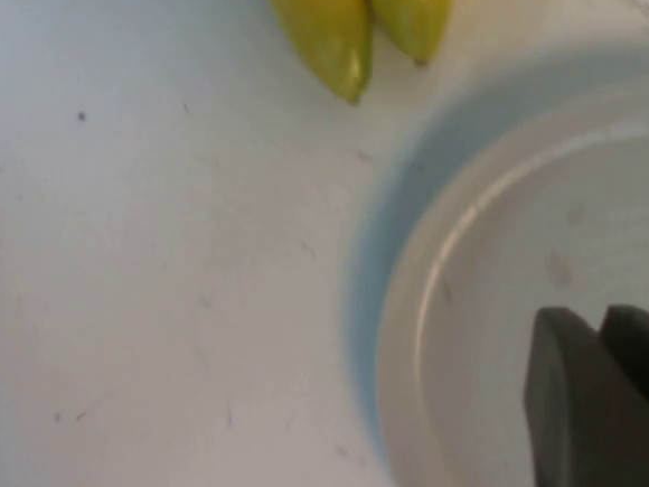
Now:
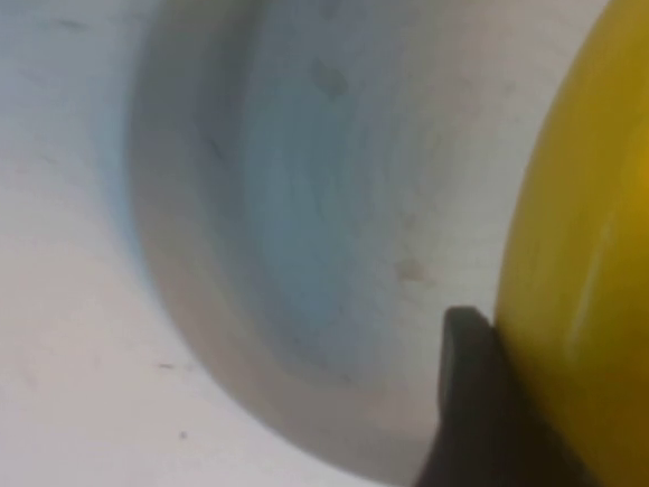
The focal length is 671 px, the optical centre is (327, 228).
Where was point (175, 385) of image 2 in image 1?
[321, 435]
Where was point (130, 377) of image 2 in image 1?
[288, 417]
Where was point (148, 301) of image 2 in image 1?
[323, 361]
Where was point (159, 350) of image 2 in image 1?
[318, 403]
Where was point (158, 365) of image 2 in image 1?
[313, 414]
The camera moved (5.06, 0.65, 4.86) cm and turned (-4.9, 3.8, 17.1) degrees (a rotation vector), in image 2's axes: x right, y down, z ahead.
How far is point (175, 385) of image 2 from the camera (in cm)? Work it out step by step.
Same point in image 1: (321, 435)
Lens distortion: small
With the camera's turn undone = (321, 435) rotated by (4.9, -3.8, -17.1) degrees = (329, 374)
Shift in x = 329 - 175 = 154 px
Pixels from centre = 329 - 327 = 2 px
Depth = (focal length × move right - pixels from centre × move ahead) / shift = (671 × 5.06 - 2 × 4.86) / 154 = (3395.26 - 9.72) / 154 = 3385.54 / 154 = 22.0 cm
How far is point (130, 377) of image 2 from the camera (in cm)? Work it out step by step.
Same point in image 1: (288, 417)
Lens distortion: small
With the camera's turn undone = (288, 417) rotated by (4.9, -3.8, -17.1) degrees = (293, 367)
Shift in x = 293 - 130 = 163 px
Pixels from centre = 293 - 327 = -34 px
Depth = (focal length × move right - pixels from centre × move ahead) / shift = (671 × 5.06 - (-34) × 4.86) / 163 = (3395.26 - (-165.24)) / 163 = 3560.5 / 163 = 21.8 cm
